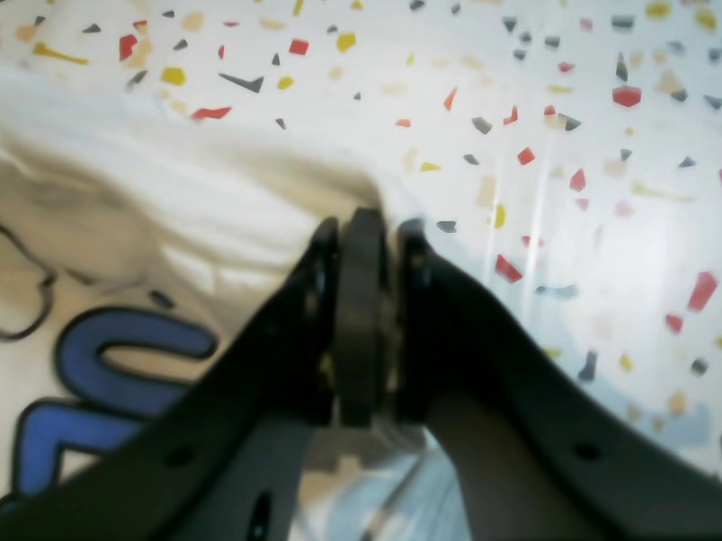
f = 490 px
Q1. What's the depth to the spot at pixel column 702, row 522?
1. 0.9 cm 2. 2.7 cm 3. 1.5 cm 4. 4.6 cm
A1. 4. 4.6 cm

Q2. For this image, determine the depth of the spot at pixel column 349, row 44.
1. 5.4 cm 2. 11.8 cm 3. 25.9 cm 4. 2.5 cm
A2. 3. 25.9 cm

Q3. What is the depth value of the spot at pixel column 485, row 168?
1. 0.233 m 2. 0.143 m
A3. 1. 0.233 m

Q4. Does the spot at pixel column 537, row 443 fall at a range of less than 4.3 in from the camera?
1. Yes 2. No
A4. 1. Yes

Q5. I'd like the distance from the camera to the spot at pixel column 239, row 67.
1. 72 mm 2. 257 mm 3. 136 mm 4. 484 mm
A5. 2. 257 mm

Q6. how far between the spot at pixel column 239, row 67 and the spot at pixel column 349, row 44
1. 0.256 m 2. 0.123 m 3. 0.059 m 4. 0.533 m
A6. 3. 0.059 m

